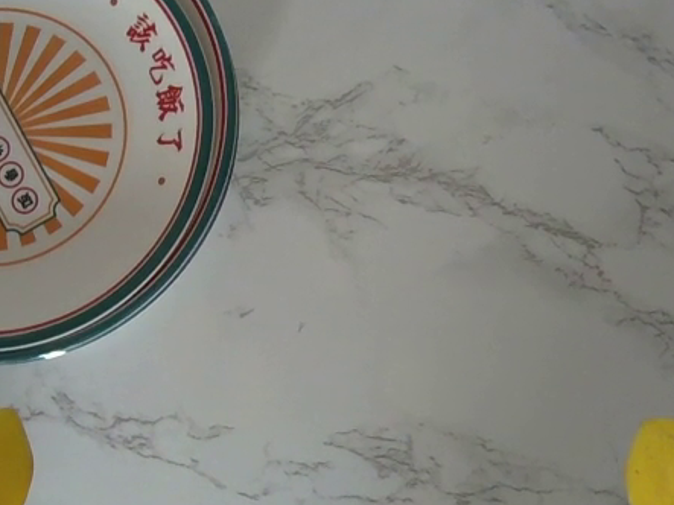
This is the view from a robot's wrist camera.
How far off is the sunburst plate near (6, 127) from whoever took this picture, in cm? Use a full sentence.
The range from the camera to the sunburst plate near (6, 127) is 25.4 centimeters.

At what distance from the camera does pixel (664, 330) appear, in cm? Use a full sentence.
In camera coordinates, pixel (664, 330) has a depth of 26.4 centimeters.

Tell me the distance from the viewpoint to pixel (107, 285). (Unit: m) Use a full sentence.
The camera sees pixel (107, 285) at a depth of 0.237 meters.

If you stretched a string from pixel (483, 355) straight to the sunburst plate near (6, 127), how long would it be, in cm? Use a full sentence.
From pixel (483, 355) to the sunburst plate near (6, 127) it is 23.0 centimeters.

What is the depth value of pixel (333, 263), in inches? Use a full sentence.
Along the camera's viewing axis, pixel (333, 263) is 10.4 inches out.

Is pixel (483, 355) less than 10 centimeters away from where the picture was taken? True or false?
false

